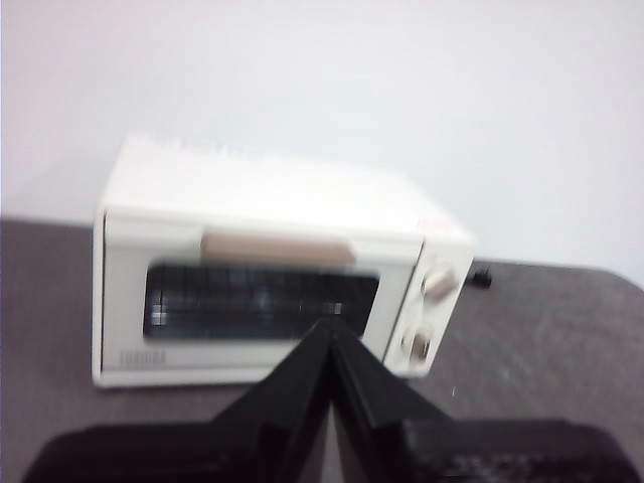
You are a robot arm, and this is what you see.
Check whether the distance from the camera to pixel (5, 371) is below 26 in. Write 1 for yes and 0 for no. 1
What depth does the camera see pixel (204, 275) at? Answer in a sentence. The scene depth at pixel (204, 275) is 16.3 in.
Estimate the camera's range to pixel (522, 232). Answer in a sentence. Along the camera's viewing axis, pixel (522, 232) is 39.4 in out.
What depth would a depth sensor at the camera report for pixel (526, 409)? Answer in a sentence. From the lens, pixel (526, 409) is about 22.8 in away.
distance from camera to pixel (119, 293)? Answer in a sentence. Along the camera's viewing axis, pixel (119, 293) is 15.6 in out.
